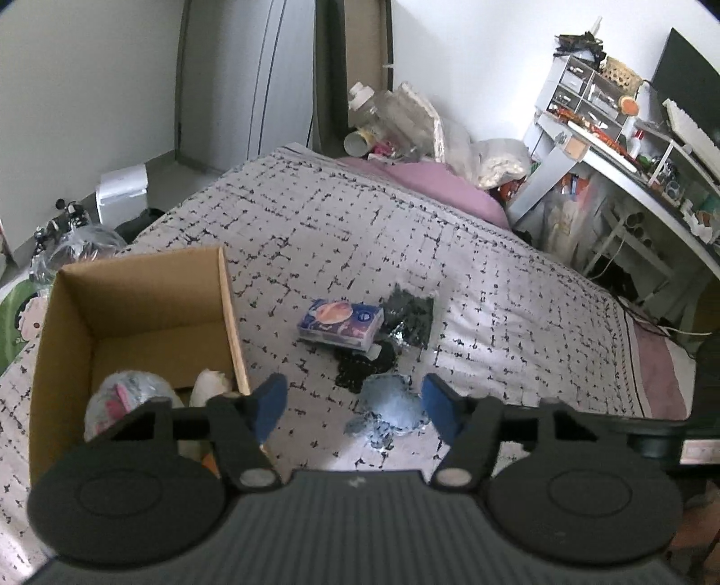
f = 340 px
What's the distance to the point at column 191, row 237 from the camera position? Report lengths in inches.
=> 14.9 inches
Need depth of the point at column 239, row 106 from the camera. Report lengths in inches.
=> 43.8 inches
Work out how far the point at column 267, row 362 is from the point at column 142, row 206. Report lengths in inches.
=> 40.9 inches
which one is more distant the point at column 556, row 99 or the point at column 211, row 352
=> the point at column 556, row 99
How far away from the viewer does the point at column 156, row 282 sit? Report lengths in inches.
=> 9.7 inches
depth from camera for the point at column 267, row 362
Report lengths in inches.
=> 11.9 inches
What's the depth of the point at column 142, row 206 in this frame? Report lengths in inches.
=> 38.8 inches
